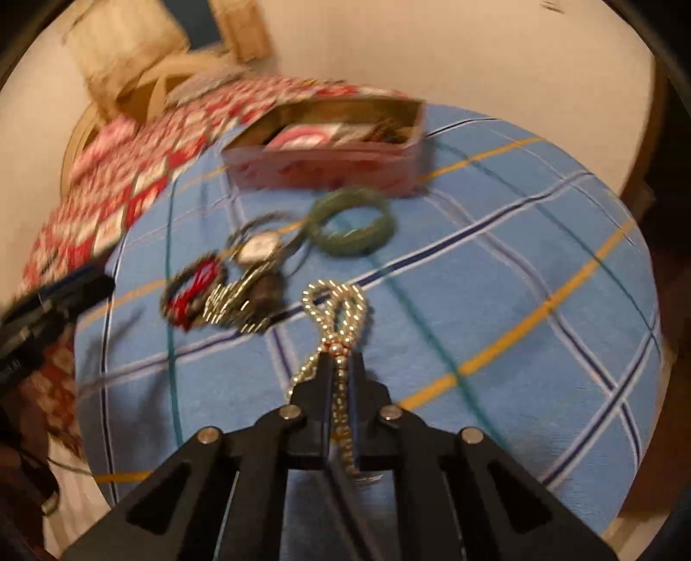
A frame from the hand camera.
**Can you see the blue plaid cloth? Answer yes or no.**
Yes.

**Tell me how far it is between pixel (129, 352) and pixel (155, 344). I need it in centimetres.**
2.8 centimeters.

